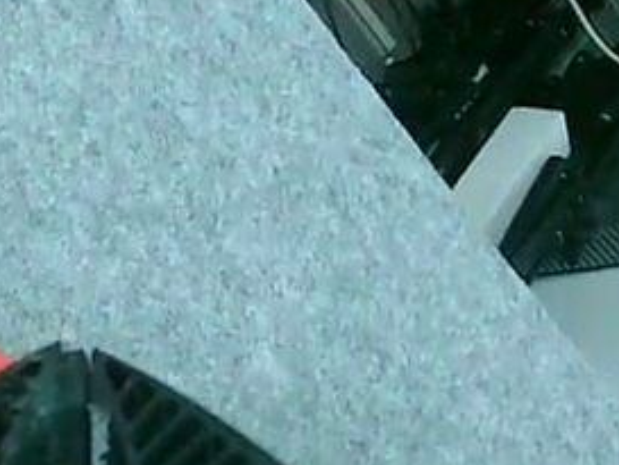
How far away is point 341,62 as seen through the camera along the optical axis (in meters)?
0.367

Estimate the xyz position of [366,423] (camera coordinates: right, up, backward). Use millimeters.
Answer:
(18, -63, -346)

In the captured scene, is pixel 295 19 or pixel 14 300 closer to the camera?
pixel 14 300

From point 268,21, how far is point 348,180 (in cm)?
6.1

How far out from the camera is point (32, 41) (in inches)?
11.94

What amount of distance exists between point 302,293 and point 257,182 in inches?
1.55

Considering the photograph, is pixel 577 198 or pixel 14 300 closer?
pixel 14 300

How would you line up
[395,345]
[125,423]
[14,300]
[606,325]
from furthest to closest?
[606,325] > [395,345] > [14,300] > [125,423]

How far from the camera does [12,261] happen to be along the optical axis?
0.288 meters

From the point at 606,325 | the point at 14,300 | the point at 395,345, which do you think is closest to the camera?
the point at 14,300

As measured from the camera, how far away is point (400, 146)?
1.231ft

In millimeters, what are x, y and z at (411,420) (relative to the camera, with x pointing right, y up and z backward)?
(34, -63, -356)

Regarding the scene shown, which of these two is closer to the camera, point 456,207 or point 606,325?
point 456,207

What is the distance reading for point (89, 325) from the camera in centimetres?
29.8

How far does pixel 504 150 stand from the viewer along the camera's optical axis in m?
1.178

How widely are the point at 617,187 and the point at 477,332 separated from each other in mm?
831

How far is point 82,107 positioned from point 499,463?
0.624ft

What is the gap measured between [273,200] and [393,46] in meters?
0.984

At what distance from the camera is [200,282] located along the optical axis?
321 millimetres

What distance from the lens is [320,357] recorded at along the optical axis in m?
0.340

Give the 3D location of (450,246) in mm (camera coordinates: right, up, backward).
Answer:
(49, -5, -380)

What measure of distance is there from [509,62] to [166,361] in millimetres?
1038

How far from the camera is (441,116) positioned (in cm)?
122.8
